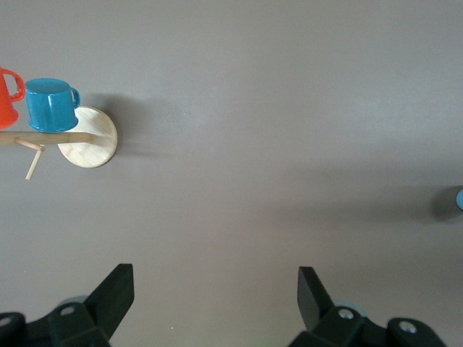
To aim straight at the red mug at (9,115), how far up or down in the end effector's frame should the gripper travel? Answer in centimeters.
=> 12.3 up
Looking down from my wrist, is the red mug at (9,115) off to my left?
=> Yep
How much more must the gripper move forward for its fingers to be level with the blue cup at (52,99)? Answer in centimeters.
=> 29.2
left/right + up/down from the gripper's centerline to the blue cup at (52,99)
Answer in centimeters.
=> 27.8 to the left, 16.0 up
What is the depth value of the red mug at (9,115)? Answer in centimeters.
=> 35.3
